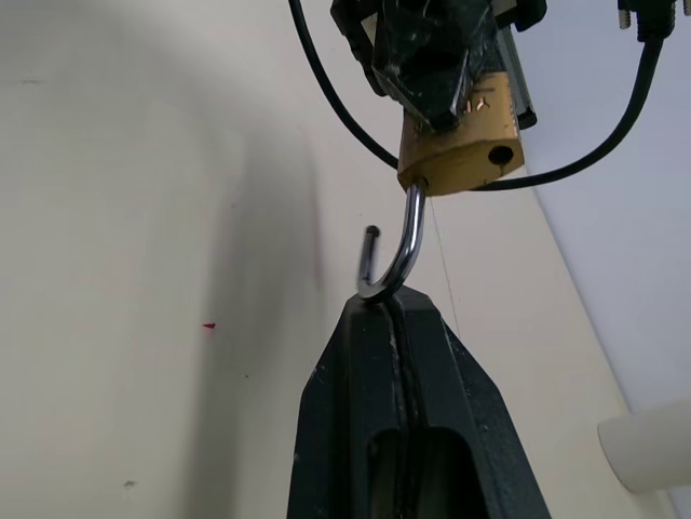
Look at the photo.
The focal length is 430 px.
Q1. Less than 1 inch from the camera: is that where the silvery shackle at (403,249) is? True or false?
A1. False

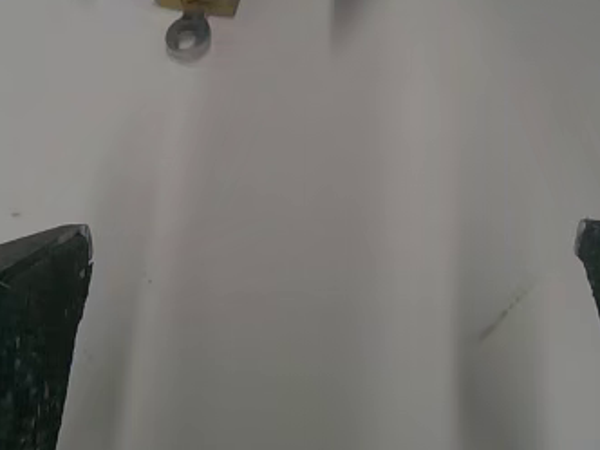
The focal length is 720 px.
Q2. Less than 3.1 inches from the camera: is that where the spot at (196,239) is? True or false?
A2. False

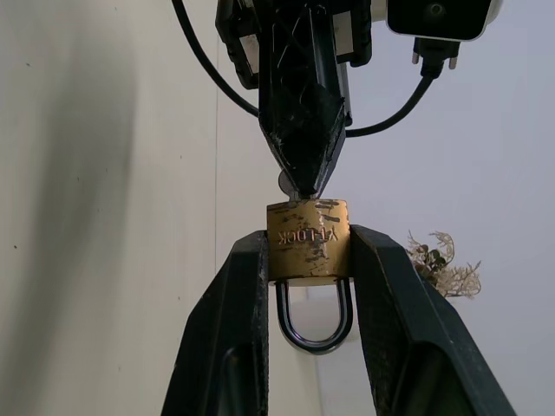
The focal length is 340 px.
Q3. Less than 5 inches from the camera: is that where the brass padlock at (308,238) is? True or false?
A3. True

